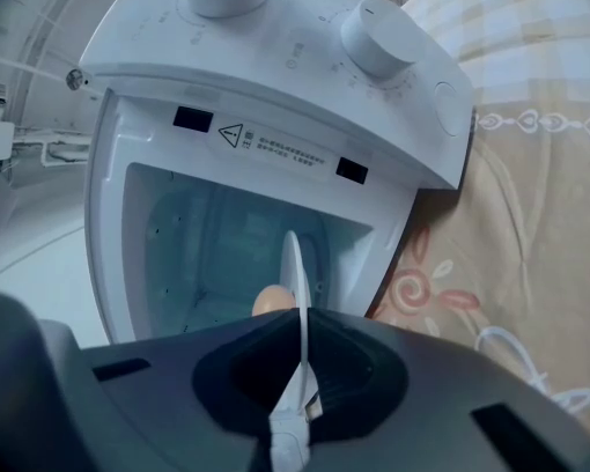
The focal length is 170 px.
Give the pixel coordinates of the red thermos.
I can't find the red thermos in this picture.
What's the camera's distance to the surface at column 240, row 157 in centimetres? Use a full sentence.
The surface at column 240, row 157 is at a depth of 9.0 cm.
Can you measure the bun near column 271, row 303 to the surface at column 324, row 300 in centimetres? Use a full sentence.
The vector from the bun near column 271, row 303 to the surface at column 324, row 300 has a length of 6.2 cm.
Taking depth into account, what's the distance between the surface at column 364, row 304 and the surface at column 168, row 131 in centimetres? Use a full sentence.
The surface at column 168, row 131 lies at a distance from the surface at column 364, row 304 of about 19.8 cm.
